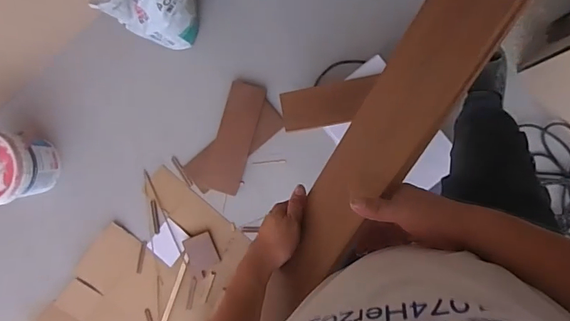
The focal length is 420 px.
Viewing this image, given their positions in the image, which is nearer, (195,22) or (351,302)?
(351,302)

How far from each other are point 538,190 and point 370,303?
0.453m

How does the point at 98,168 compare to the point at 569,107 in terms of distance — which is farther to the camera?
the point at 98,168

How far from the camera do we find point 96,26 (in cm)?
149.8

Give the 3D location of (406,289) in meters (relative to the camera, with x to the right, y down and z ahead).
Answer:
(0.102, 0.109, 0.347)

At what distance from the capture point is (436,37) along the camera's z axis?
0.463 meters

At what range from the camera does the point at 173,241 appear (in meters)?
1.578

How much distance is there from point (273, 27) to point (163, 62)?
0.424m

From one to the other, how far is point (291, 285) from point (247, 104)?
0.977 meters

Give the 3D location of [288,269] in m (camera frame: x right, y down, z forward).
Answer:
(0.005, 0.162, 0.611)

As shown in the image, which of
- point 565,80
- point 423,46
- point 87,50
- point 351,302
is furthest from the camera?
point 87,50

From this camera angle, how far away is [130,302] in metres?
1.604

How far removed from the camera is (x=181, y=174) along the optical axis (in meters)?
1.575

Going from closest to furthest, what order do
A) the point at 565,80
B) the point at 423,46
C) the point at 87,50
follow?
1. the point at 423,46
2. the point at 565,80
3. the point at 87,50

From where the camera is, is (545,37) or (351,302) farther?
(545,37)

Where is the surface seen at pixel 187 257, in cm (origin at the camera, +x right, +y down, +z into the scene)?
(-37.0, 36.9, 157.2)

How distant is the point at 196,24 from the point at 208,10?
0.210ft

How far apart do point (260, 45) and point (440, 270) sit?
131.4cm

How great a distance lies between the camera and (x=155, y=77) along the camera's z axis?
1572mm

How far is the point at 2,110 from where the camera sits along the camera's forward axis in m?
1.526

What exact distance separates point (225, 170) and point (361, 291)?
1214 mm

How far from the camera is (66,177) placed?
5.382ft

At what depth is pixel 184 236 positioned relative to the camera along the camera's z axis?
157.6 centimetres
